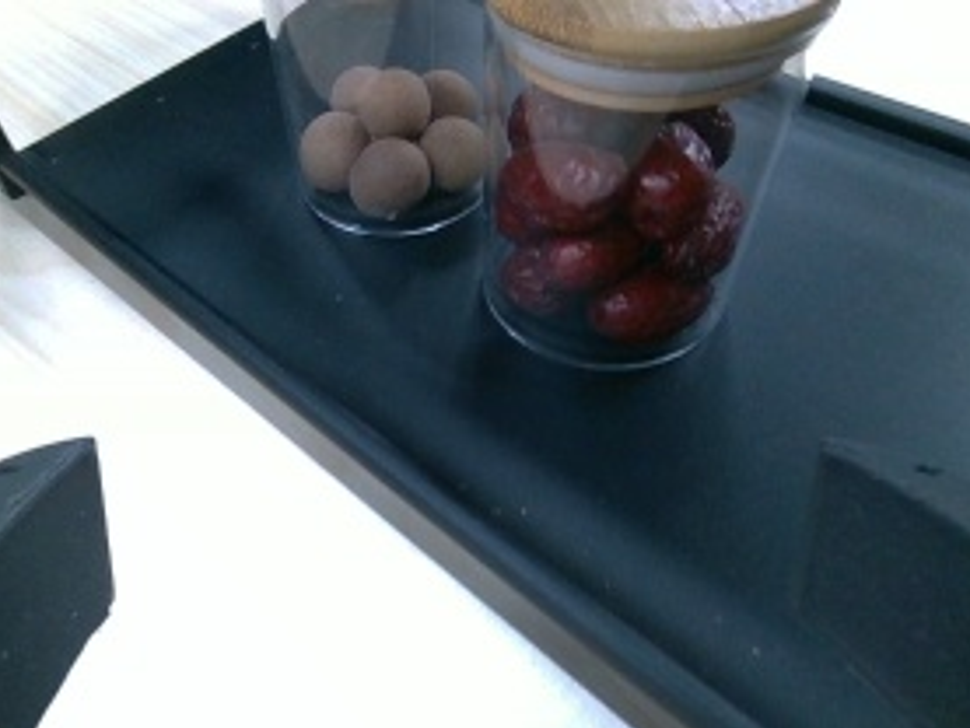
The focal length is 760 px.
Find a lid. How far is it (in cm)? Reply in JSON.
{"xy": [625, 54], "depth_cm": 12.4}
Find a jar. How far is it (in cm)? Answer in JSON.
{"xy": [646, 99], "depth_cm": 13.2}
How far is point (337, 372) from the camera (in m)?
0.20
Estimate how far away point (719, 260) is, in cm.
17.1
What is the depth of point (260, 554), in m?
0.18
